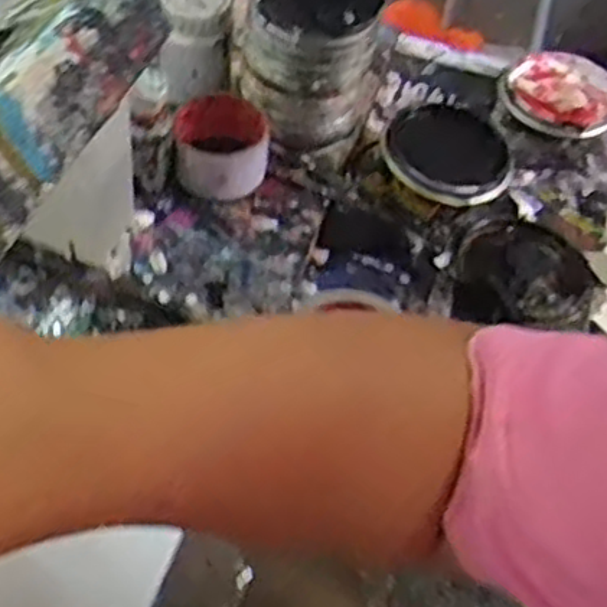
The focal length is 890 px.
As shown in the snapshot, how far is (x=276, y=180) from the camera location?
29.19 inches

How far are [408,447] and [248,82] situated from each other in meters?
0.475

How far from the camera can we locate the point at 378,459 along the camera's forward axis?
32.6cm

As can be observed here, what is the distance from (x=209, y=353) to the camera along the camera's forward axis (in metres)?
0.275

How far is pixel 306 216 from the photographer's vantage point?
731 millimetres

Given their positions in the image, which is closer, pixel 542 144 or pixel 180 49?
pixel 180 49

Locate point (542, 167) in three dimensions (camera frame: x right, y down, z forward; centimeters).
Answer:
(20.2, -12.0, 81.0)

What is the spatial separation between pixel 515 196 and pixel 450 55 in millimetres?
190

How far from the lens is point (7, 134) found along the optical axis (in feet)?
0.876

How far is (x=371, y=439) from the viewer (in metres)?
0.325

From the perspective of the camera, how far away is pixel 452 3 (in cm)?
225.1

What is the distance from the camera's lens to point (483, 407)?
0.350m

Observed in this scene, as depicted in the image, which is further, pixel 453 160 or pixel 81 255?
pixel 453 160

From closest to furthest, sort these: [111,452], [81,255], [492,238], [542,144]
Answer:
[111,452], [81,255], [492,238], [542,144]

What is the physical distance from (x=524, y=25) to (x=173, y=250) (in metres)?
1.677

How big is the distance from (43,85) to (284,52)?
1.408 feet

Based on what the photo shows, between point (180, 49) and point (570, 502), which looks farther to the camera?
point (180, 49)

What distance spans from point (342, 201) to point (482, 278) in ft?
0.404

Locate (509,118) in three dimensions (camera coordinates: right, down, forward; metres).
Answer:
(0.185, -0.171, 0.845)

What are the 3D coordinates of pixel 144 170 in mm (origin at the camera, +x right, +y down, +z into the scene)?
(-124, -104, 688)

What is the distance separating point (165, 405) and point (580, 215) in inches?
23.86

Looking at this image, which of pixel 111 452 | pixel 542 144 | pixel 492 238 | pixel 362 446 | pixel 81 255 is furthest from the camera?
pixel 542 144

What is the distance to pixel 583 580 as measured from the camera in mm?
322
